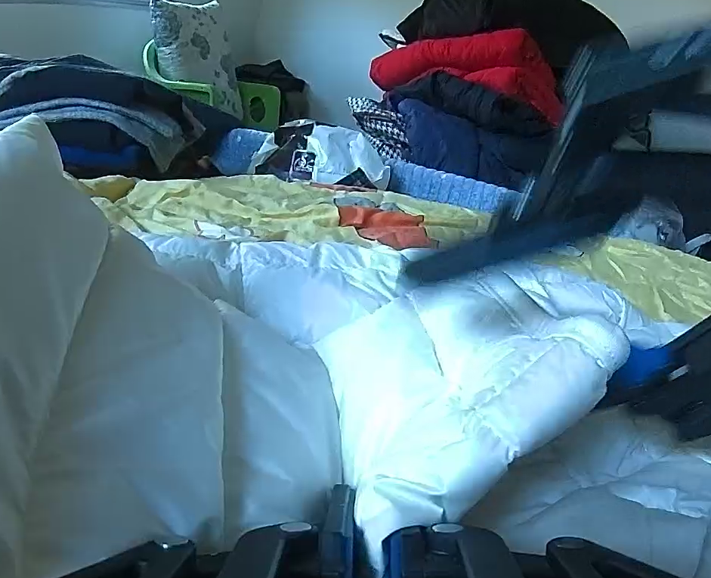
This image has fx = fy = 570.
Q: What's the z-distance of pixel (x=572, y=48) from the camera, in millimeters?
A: Its depth is about 1473 millimeters.
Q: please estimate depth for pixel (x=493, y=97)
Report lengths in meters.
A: About 1.38 meters from the camera.
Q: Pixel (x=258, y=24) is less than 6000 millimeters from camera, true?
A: Yep.
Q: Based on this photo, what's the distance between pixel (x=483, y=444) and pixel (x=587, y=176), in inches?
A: roughly 3 inches
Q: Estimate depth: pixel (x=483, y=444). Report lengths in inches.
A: The depth is 5 inches.
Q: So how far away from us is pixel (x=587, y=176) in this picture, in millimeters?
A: Maybe 124 millimeters.
